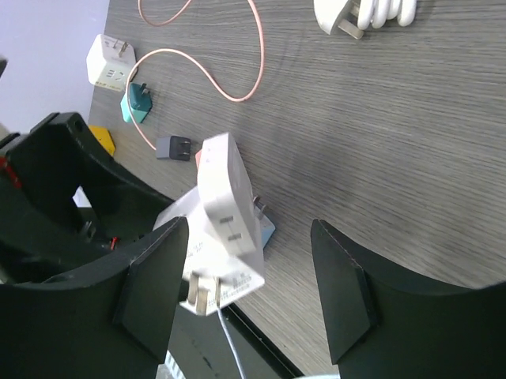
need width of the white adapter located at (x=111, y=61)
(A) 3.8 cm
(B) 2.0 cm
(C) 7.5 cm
C
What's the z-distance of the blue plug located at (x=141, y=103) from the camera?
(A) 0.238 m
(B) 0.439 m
B
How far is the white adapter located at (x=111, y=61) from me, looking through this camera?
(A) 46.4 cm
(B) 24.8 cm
A
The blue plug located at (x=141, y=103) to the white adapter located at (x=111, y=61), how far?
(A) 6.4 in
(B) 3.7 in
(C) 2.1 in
B
